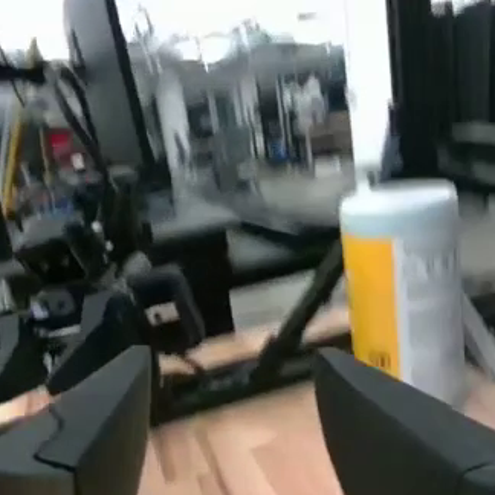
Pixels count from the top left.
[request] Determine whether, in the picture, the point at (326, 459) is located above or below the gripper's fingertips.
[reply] below
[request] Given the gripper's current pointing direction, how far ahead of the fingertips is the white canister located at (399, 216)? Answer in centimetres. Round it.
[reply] about 33 cm
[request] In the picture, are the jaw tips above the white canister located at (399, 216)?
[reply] no
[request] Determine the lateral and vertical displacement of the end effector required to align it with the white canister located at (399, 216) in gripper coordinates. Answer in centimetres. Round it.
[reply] right by 18 cm and down by 4 cm
